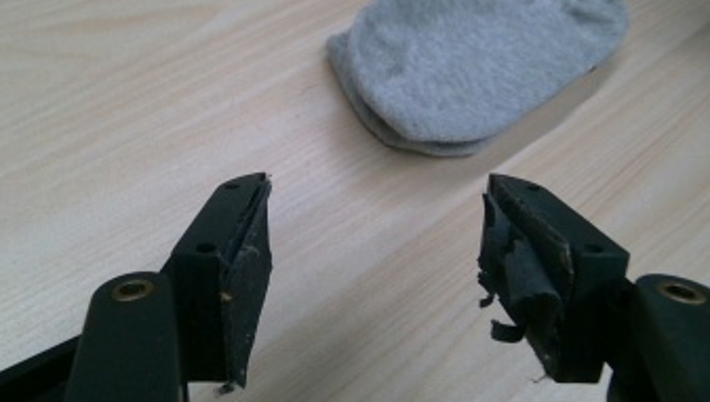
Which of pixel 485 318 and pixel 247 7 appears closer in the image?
pixel 485 318

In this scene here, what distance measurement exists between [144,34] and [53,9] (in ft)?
0.126

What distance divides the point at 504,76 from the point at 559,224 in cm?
12.1

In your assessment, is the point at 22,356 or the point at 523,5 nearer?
the point at 22,356

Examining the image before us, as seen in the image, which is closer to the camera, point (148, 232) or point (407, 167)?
point (148, 232)

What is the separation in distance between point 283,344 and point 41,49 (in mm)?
145

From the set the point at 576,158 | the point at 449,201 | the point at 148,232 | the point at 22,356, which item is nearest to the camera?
the point at 22,356

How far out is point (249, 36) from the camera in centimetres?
19.0

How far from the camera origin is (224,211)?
82mm

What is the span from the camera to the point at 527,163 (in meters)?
0.182

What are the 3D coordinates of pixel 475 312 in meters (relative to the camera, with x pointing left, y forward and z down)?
(-0.038, 0.147, 0.035)

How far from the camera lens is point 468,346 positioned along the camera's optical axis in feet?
0.464

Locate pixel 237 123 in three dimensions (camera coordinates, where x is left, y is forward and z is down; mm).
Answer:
(44, 167, -29)

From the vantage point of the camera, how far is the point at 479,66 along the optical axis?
0.186 metres

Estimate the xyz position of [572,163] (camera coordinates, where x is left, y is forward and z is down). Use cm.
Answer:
(-8.7, 18.7, -1.5)

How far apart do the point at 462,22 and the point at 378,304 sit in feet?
0.411

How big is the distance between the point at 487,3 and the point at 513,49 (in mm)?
25

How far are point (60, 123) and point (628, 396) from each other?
17.5cm

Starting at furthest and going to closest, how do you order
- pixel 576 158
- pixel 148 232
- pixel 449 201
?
pixel 576 158
pixel 449 201
pixel 148 232

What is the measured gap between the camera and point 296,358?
0.131 meters

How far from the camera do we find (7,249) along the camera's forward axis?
0.428ft

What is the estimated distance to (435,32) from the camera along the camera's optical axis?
0.190m

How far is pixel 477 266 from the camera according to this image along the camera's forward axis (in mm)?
156
